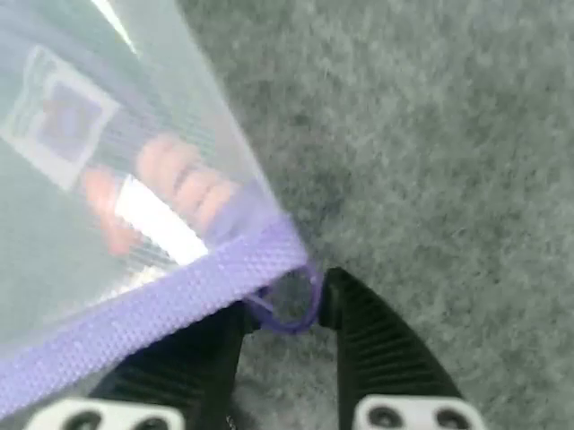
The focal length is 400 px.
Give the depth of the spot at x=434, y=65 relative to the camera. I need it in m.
0.136 m
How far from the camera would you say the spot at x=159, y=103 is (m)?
0.118 m
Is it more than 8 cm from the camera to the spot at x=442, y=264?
Yes
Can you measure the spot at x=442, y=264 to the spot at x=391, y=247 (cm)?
1.9 cm
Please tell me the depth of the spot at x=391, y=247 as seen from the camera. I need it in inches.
5.3 in
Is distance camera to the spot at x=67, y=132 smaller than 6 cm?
No
